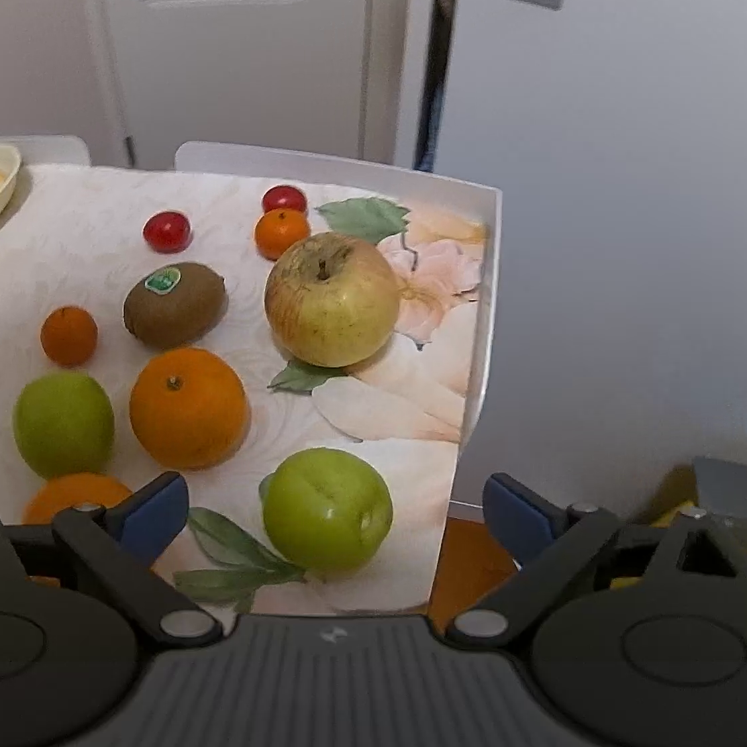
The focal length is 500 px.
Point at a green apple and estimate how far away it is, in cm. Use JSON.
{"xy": [327, 506], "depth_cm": 18.4}
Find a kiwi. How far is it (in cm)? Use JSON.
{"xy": [178, 303], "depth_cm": 27.3}
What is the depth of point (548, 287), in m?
0.494
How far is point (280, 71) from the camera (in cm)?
114.6
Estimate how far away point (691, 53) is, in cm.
26.3
